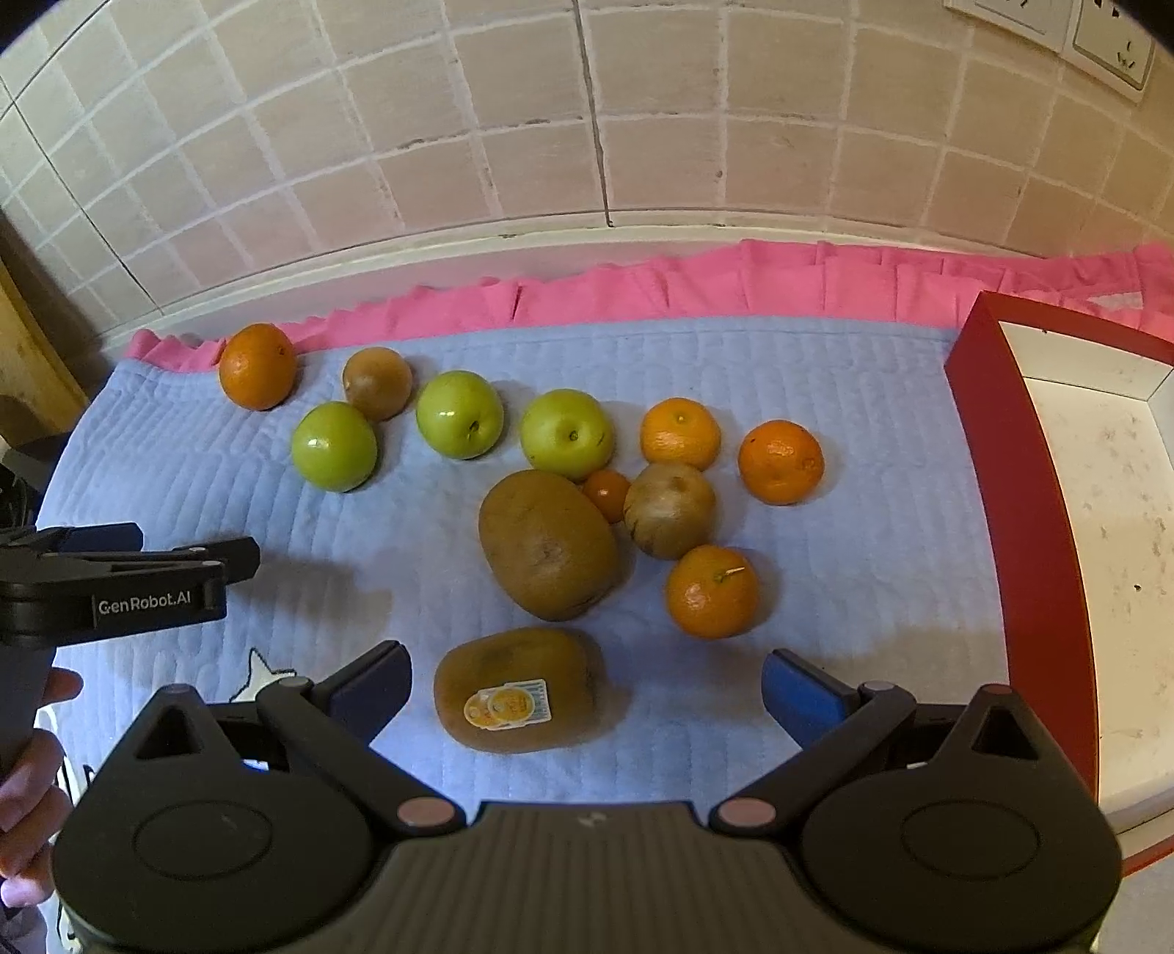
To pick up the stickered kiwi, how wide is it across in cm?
6.4
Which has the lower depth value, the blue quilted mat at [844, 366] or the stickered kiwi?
stickered kiwi
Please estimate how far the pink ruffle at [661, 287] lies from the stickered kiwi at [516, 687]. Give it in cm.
25.2
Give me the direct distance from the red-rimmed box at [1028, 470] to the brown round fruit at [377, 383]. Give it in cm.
34.6
